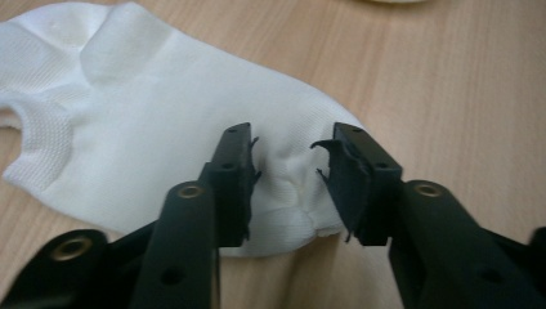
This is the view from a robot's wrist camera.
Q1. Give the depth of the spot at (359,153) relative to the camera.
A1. 0.08 meters

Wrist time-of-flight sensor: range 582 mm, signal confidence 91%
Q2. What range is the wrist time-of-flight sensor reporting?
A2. The wrist time-of-flight sensor reports a range of 582 mm.

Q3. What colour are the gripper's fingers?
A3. Black

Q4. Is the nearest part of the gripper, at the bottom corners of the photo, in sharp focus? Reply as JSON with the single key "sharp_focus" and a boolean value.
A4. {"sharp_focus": false}

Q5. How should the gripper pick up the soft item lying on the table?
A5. Pinch a fold of the fabric gently and lift it slowly so it doesn't snag or slip.

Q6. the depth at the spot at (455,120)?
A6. 0.12 meters

